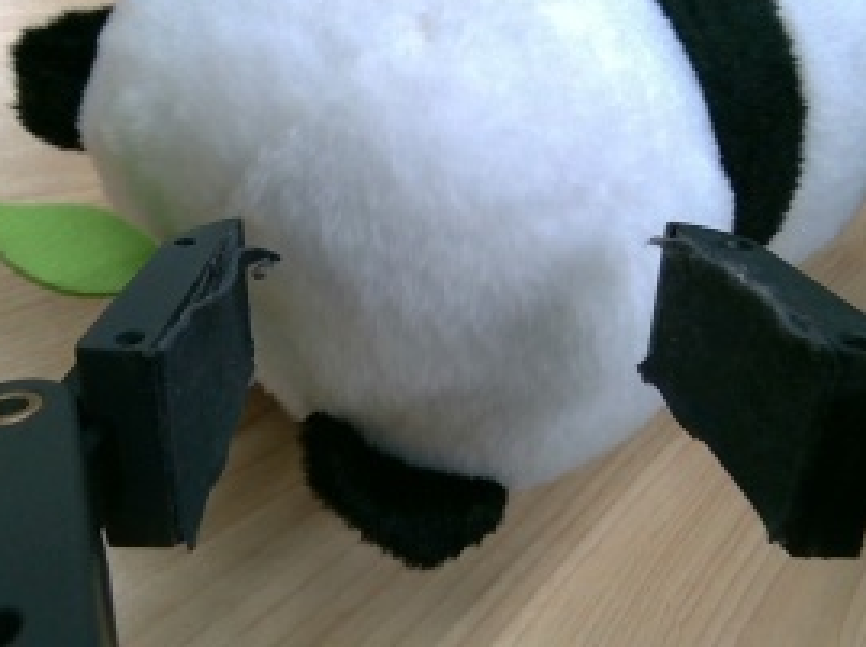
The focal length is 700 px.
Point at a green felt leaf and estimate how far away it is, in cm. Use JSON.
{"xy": [56, 243], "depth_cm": 17.4}
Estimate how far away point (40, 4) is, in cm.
23.5
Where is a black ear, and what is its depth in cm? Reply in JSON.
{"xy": [400, 503], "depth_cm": 13.6}
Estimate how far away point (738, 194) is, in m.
0.148
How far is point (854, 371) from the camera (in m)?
0.064
